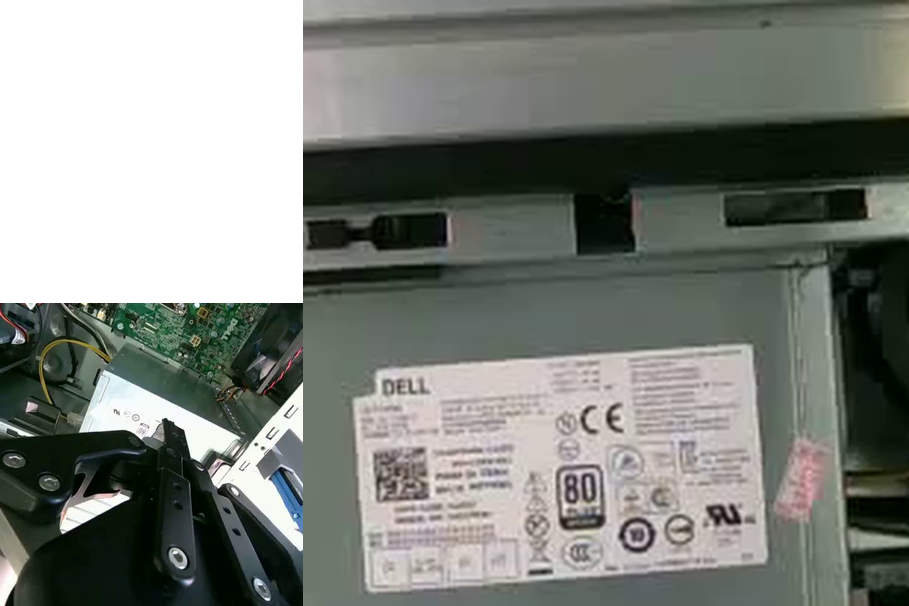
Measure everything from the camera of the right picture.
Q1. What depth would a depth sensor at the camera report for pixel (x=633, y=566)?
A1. It's 22.3 centimeters away.

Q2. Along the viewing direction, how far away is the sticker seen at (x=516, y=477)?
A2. That's 22.2 centimeters.

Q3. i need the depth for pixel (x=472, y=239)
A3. That's 21.4 centimeters.

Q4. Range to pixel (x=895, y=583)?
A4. 36.4 centimeters, roughly.

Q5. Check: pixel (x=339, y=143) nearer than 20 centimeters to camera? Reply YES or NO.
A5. NO.

